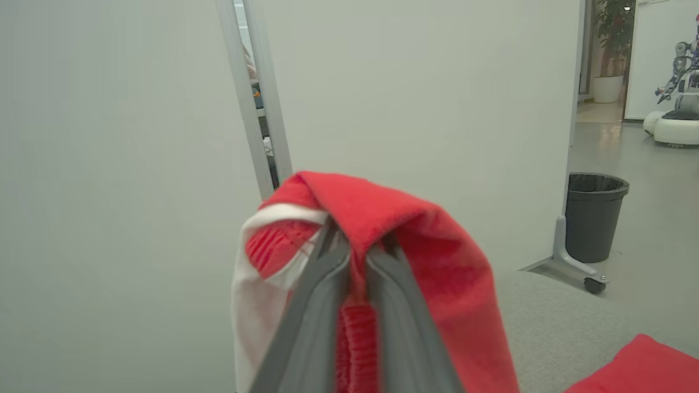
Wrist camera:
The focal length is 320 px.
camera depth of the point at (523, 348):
19.6 inches
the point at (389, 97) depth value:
23.8 inches
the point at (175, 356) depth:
21.8 inches
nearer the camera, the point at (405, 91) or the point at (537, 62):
The point at (405, 91)
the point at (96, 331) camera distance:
19.3 inches
